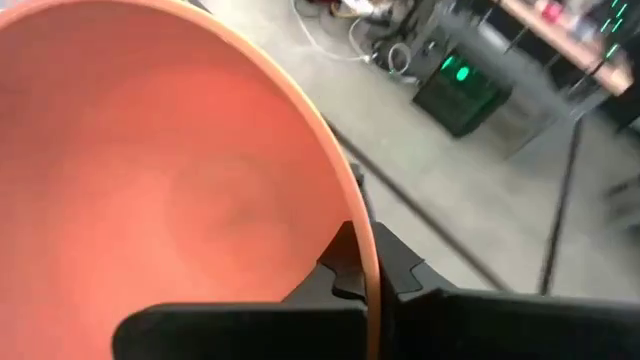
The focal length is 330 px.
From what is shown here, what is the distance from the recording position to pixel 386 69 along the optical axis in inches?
96.82

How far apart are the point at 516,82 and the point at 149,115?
8.084 feet

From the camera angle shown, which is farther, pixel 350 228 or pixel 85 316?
pixel 85 316

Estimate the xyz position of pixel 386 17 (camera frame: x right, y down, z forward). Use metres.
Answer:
(0.516, -1.341, 2.634)

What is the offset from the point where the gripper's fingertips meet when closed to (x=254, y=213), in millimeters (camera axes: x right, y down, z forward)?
(-41, -4, 32)

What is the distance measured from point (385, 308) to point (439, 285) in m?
0.013

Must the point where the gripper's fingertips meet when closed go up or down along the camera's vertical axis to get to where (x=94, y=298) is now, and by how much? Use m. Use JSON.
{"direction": "down", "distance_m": 0.033}

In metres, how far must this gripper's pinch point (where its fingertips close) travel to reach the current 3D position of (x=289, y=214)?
0.036

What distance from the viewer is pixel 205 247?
0.146m

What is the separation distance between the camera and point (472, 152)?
222.6 centimetres

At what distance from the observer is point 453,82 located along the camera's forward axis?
7.141 feet

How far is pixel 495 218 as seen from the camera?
73.72 inches

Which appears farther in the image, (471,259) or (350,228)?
(471,259)

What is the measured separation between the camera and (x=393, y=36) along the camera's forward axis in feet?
8.414

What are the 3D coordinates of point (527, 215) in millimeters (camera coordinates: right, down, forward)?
(1292, 223, 2025)

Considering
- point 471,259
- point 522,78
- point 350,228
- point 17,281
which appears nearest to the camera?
point 350,228

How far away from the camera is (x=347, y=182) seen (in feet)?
0.256

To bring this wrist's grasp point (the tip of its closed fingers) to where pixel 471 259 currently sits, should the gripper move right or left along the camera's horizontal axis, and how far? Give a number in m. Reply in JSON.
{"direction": "right", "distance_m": 0.733}

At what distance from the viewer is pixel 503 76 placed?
2.040 metres

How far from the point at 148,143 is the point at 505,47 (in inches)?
101.82

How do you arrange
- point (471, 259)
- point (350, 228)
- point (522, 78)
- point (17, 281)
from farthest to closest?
point (522, 78)
point (471, 259)
point (17, 281)
point (350, 228)

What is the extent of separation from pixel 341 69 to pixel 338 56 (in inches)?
6.13

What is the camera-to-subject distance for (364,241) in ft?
0.253

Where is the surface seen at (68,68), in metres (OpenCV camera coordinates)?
(-0.091, -0.040, 0.114)

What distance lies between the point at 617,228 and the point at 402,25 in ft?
7.288

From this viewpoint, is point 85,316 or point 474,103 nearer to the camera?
point 85,316

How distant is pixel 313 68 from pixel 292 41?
27.7 cm
